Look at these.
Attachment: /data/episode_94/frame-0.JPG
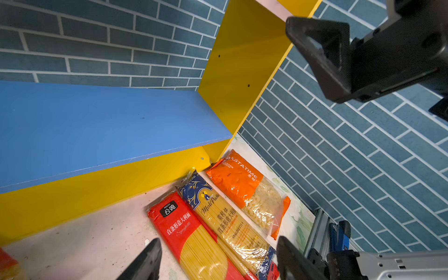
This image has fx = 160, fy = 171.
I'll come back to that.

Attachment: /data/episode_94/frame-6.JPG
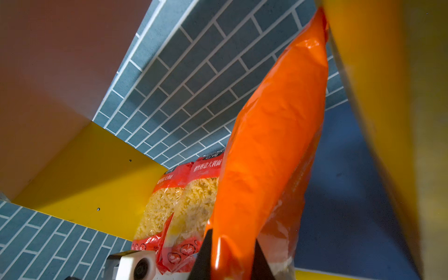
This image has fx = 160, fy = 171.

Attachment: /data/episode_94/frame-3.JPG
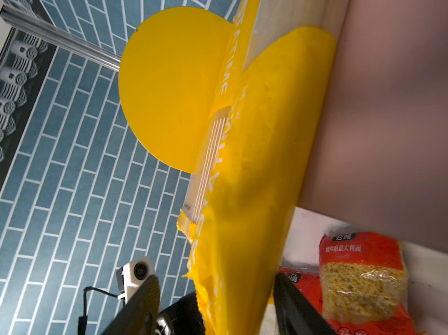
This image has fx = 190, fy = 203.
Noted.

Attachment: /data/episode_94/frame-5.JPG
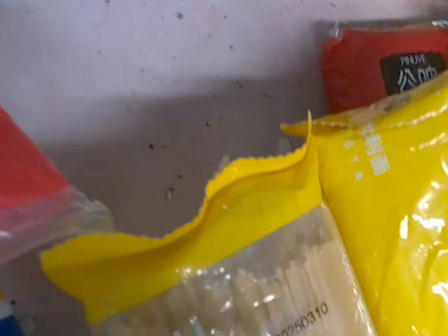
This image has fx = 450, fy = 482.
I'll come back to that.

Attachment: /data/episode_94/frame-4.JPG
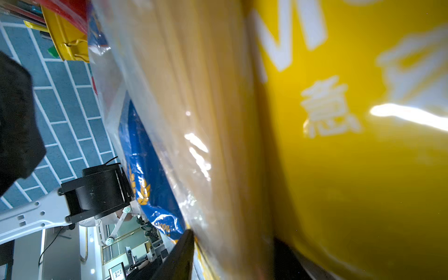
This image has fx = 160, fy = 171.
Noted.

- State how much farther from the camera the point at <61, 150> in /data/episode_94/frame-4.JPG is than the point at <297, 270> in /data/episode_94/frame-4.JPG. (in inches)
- 16.9 inches.
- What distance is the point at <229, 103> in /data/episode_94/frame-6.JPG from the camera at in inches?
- 17.7 inches.
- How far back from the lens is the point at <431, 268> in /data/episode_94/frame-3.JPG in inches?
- 13.4 inches.
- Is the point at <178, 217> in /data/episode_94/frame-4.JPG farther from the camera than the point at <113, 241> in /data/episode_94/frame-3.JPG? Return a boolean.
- False
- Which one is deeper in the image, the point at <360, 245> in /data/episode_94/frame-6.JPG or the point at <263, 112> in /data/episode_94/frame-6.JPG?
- The point at <360, 245> in /data/episode_94/frame-6.JPG.
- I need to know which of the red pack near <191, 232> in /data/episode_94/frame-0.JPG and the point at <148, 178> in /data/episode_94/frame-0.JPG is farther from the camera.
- The point at <148, 178> in /data/episode_94/frame-0.JPG.
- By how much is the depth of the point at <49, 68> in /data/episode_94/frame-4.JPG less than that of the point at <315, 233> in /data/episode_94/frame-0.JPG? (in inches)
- 6.1 inches.
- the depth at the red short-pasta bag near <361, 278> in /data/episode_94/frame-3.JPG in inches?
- 14.7 inches.
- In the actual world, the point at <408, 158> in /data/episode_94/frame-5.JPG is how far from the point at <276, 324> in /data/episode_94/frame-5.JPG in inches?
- 2.7 inches.
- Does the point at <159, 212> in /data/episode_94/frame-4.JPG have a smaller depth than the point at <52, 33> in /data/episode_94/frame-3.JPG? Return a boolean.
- True
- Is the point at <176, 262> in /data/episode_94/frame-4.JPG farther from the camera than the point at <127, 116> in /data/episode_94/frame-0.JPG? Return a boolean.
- False
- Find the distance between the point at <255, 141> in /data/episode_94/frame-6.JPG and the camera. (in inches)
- 2.8 inches.
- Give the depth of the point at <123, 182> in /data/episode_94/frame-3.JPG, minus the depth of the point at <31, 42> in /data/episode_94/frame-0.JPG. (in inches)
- 10.1 inches.
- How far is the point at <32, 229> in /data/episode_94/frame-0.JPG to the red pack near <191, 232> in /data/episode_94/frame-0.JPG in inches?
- 10.7 inches.
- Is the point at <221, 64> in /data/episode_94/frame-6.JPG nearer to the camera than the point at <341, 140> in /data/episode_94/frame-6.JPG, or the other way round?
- The point at <341, 140> in /data/episode_94/frame-6.JPG.
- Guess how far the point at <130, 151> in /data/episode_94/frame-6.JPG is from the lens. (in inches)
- 17.6 inches.
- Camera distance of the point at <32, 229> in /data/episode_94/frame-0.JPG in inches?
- 10.4 inches.
